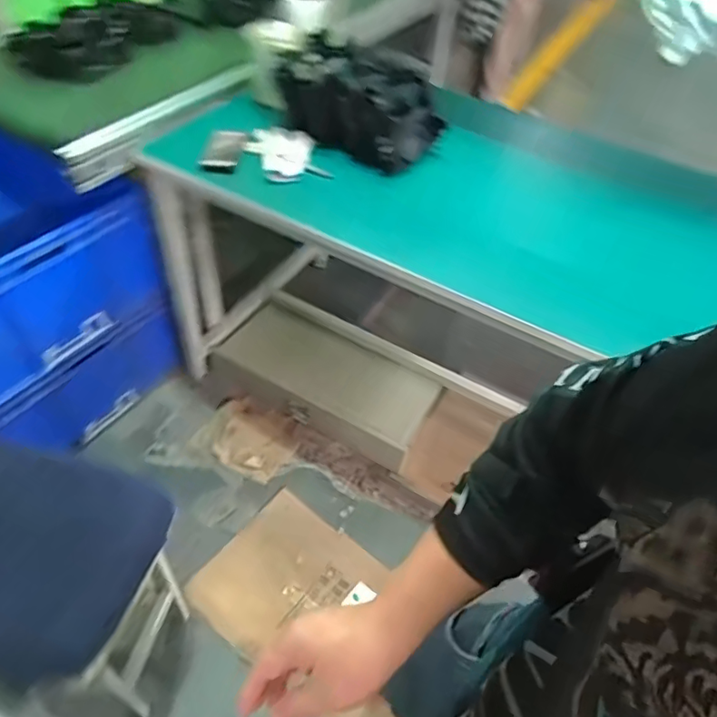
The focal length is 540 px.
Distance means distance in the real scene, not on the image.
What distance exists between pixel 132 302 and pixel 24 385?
354mm

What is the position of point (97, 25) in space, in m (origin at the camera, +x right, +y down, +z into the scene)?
(-0.641, -0.817, 1.323)

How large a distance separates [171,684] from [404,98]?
146.3 cm

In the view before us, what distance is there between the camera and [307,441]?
1.755m

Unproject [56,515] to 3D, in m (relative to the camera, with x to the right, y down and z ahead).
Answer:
(-0.459, 0.239, 0.819)

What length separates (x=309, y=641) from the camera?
0.409 metres

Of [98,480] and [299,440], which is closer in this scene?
[98,480]

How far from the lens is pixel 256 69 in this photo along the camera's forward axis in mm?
1351

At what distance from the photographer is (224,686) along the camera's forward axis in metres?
1.253

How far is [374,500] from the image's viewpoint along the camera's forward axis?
5.325 ft

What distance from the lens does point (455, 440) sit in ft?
5.580

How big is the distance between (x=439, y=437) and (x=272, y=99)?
3.506 feet

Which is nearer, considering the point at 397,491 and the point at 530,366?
the point at 397,491

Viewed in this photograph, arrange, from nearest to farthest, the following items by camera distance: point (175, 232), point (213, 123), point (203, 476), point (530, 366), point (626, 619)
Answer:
point (626, 619) → point (213, 123) → point (175, 232) → point (203, 476) → point (530, 366)

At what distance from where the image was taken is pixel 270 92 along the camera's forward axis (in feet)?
4.499

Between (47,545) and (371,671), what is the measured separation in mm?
640

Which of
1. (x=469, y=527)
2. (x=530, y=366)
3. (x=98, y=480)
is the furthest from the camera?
(x=530, y=366)

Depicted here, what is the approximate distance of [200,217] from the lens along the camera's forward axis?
4.837 ft

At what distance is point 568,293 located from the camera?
1.974 m

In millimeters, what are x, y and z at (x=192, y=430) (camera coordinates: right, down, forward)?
(-553, 241, 1797)

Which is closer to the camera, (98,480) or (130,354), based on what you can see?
(98,480)

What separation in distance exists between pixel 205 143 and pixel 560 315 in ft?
4.556

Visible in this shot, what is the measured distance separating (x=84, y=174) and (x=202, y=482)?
2.927 ft
